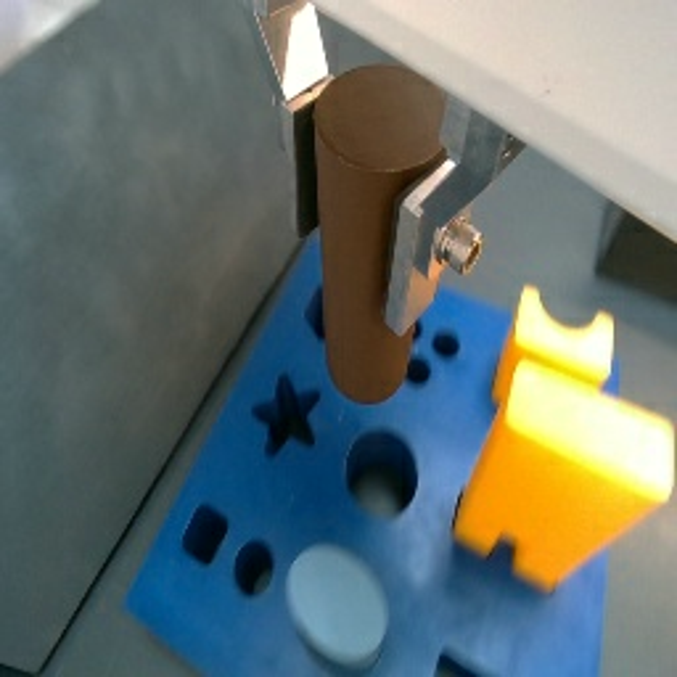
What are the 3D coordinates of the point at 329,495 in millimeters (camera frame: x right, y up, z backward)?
(-1, -67, -241)

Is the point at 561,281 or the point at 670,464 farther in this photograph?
the point at 561,281

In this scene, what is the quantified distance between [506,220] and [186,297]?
30.2 centimetres

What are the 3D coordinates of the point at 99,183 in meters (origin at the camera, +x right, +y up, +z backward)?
(-0.164, 0.084, -0.290)

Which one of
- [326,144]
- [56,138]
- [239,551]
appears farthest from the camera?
[56,138]

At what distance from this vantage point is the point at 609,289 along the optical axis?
1.172 ft

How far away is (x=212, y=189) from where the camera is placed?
1.130 feet

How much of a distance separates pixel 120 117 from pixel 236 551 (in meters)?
0.246

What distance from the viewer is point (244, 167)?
36.4cm

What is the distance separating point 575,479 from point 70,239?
306mm

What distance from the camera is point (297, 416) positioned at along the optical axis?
0.941ft

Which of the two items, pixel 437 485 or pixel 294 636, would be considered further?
pixel 437 485

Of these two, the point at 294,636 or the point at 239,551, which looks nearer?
the point at 294,636

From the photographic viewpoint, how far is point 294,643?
208 mm

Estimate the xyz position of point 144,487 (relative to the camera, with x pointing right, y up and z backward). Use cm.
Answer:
(-13.3, -7.8, -29.3)

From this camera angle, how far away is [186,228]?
328 mm

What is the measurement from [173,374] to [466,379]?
21.3 cm

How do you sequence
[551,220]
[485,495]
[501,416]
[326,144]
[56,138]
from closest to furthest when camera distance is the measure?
[326,144], [501,416], [485,495], [56,138], [551,220]

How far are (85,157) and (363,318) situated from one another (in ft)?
0.791

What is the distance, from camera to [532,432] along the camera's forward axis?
14.5 centimetres

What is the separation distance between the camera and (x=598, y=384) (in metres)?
0.214

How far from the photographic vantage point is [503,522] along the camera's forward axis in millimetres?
193

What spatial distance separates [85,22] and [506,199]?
37.8cm
